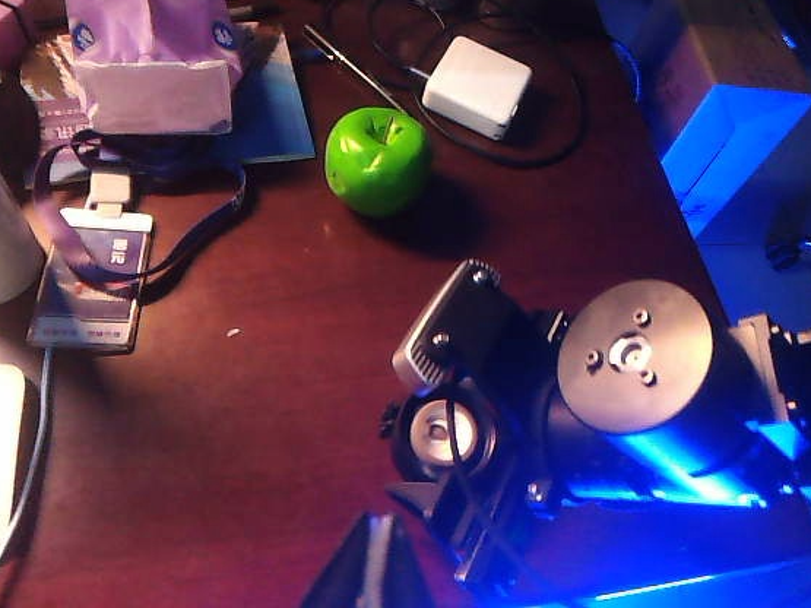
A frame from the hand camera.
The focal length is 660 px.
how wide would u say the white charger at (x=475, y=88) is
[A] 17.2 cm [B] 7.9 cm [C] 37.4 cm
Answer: [B] 7.9 cm
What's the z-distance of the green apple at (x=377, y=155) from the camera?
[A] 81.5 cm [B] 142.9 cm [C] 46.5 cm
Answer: [C] 46.5 cm
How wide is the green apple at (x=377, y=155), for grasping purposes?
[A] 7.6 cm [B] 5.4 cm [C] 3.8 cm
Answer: [A] 7.6 cm
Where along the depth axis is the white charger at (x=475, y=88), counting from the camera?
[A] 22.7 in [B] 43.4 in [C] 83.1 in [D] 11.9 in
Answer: [A] 22.7 in
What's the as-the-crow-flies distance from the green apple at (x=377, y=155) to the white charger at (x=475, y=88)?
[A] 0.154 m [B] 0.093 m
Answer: [A] 0.154 m
